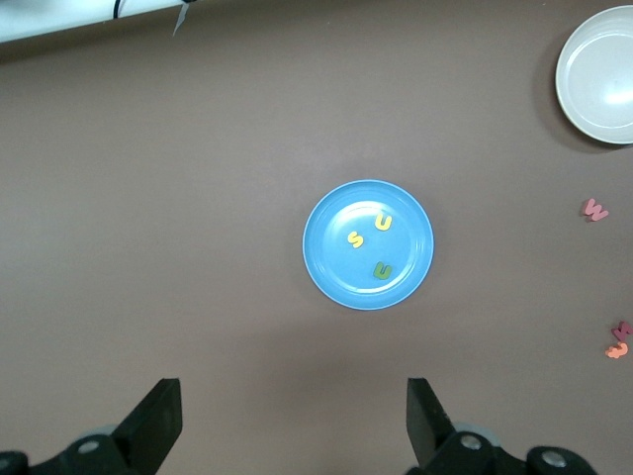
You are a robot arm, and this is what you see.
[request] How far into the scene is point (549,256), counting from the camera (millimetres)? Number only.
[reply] 592
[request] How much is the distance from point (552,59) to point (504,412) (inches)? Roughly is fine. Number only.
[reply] 22
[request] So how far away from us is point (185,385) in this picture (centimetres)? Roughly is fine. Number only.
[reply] 63
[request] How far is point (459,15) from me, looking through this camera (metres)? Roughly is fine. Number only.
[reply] 0.58
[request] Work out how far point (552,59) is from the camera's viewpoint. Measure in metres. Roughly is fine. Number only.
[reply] 0.58
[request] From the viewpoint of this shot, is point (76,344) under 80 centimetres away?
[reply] yes
